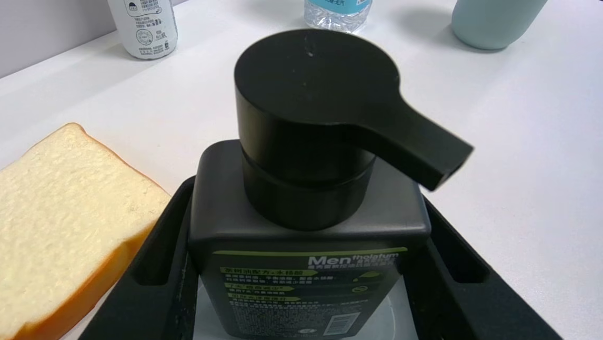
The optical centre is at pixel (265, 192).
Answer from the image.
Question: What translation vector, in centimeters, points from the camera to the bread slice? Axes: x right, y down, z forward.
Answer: (-12.1, 2.4, 17.9)

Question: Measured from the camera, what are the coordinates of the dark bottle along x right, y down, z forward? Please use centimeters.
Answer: (1.1, 1.0, 8.7)

